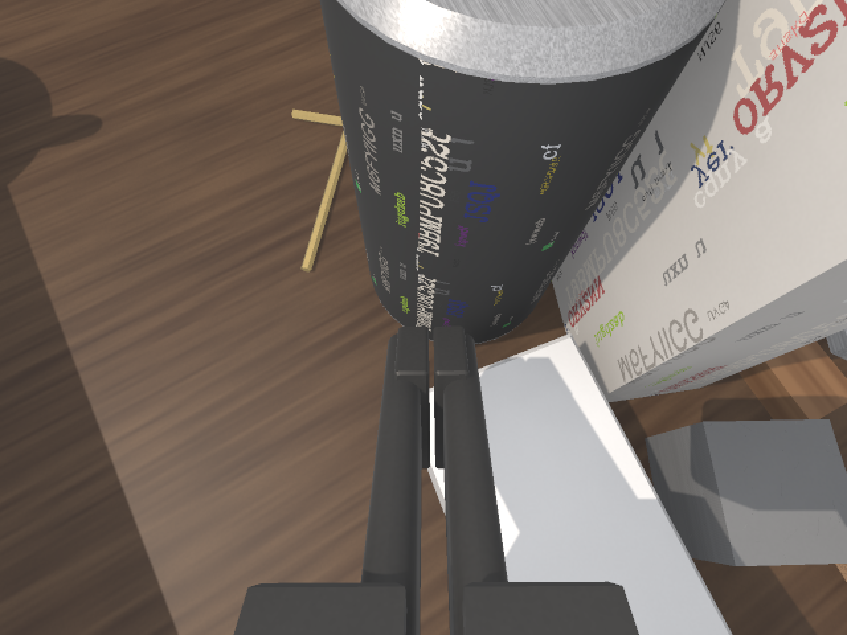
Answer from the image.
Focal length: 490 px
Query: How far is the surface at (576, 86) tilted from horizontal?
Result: 88 deg
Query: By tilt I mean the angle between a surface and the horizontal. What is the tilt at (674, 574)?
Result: 0 deg
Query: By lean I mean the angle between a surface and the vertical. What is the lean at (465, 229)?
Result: 0 deg
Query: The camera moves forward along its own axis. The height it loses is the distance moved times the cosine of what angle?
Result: 21 deg
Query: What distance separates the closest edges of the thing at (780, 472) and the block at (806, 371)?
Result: 12 mm
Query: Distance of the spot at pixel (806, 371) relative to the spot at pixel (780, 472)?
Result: 51 mm
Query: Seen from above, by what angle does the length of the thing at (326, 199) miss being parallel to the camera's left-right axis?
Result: 80 deg
